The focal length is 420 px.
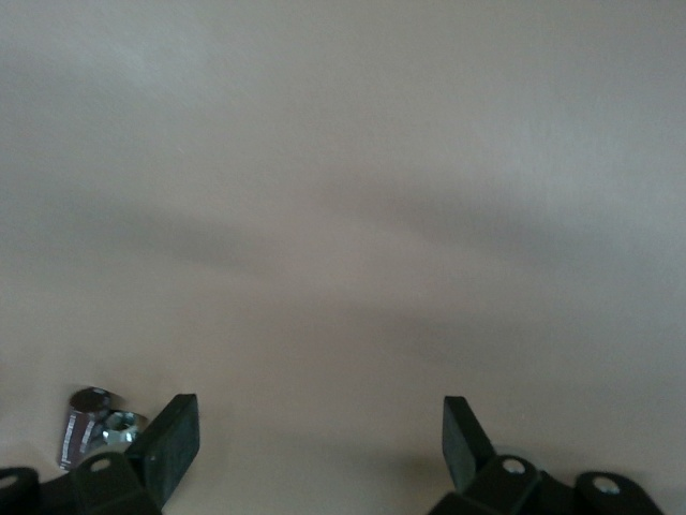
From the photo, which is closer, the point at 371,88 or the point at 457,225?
the point at 371,88

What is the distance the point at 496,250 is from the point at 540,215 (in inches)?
1.64

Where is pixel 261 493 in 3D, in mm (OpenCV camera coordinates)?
(-79, 213, 381)

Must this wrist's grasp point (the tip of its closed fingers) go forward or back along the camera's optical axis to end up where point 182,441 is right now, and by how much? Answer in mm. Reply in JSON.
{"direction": "back", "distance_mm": 26}

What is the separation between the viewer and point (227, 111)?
0.284m

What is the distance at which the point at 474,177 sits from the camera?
0.304 m

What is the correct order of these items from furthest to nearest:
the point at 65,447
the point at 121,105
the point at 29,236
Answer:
the point at 65,447, the point at 29,236, the point at 121,105

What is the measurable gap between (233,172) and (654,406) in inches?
16.24

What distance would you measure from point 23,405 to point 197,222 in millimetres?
223

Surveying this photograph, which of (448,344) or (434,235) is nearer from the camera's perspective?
(434,235)

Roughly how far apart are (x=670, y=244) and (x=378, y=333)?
24.0 centimetres

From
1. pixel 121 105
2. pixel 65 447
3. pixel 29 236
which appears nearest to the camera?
pixel 121 105

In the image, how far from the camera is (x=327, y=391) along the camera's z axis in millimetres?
351

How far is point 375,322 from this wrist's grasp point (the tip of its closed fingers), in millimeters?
174

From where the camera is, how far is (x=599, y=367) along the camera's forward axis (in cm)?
35.5

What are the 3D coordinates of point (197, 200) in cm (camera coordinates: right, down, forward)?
(-10.8, -4.5, 30.1)

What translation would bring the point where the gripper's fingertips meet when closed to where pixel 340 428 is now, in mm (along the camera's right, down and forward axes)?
(5, 83, 199)

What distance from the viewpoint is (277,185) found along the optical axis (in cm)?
30.0

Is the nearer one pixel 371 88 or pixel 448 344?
pixel 371 88

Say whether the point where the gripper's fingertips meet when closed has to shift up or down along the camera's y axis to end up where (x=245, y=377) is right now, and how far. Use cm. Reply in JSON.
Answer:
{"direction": "down", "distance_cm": 3.3}

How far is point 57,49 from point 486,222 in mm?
317

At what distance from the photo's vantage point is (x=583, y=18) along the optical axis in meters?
0.275

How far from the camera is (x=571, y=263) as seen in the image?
12.84 inches

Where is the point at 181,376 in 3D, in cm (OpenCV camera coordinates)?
(-13.6, 9.4, 34.2)

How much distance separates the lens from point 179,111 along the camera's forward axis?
0.283m

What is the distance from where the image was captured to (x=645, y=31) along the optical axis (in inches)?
10.97

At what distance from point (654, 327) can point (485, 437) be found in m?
0.314
